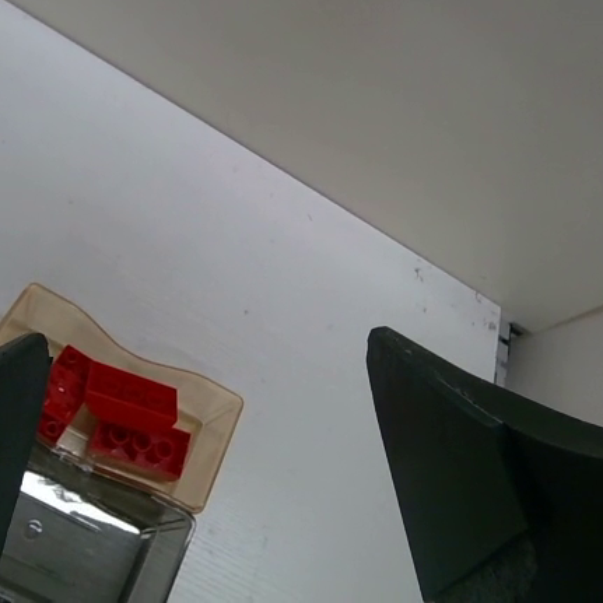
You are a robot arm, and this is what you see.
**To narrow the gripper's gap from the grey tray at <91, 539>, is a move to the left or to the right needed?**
Left

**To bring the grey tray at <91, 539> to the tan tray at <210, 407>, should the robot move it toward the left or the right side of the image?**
Right

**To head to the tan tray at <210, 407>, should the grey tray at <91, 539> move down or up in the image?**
Up

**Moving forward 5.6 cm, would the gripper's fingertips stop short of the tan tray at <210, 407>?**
Yep

